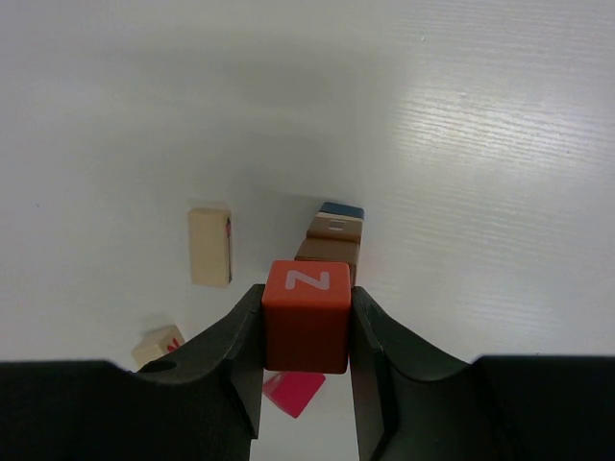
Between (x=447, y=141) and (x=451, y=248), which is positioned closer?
(x=447, y=141)

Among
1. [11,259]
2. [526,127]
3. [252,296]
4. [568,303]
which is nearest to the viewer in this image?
[252,296]

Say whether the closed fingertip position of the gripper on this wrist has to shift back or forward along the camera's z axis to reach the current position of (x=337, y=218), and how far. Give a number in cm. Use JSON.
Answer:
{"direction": "forward", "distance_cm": 8.6}

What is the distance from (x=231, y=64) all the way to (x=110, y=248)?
0.183 m

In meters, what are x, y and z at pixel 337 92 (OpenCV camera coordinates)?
(0.015, -0.095, 0.252)

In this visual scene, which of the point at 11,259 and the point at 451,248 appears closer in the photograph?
the point at 451,248

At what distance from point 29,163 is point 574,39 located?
0.399m

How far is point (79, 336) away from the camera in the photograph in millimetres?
354

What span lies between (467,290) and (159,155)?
25.3 cm

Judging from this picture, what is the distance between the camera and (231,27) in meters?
0.249

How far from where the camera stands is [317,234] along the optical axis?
0.205 m

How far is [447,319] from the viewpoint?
29.0cm

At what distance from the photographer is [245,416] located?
0.092 meters

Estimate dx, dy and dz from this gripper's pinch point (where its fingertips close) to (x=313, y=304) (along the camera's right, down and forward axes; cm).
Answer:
(0.3, 0.1, -2.8)

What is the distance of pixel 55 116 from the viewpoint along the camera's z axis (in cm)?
28.8

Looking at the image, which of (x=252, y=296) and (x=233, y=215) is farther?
(x=233, y=215)

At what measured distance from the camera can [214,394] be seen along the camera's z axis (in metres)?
0.064

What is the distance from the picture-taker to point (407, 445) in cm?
6.5

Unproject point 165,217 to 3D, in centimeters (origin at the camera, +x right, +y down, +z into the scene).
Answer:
(-11.9, -1.4, 30.0)

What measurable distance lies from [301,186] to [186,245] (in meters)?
0.107

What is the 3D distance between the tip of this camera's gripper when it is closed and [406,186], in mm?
144

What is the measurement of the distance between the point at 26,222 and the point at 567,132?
1.383 feet

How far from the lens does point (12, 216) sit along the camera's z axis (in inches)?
12.72

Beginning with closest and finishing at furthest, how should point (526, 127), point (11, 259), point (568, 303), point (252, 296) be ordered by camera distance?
1. point (252, 296)
2. point (526, 127)
3. point (568, 303)
4. point (11, 259)

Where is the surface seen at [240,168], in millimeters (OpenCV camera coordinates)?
(-54, -49, 278)

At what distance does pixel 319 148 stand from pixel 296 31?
76mm

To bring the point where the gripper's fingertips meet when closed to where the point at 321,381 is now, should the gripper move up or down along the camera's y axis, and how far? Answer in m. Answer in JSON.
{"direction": "down", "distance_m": 0.103}
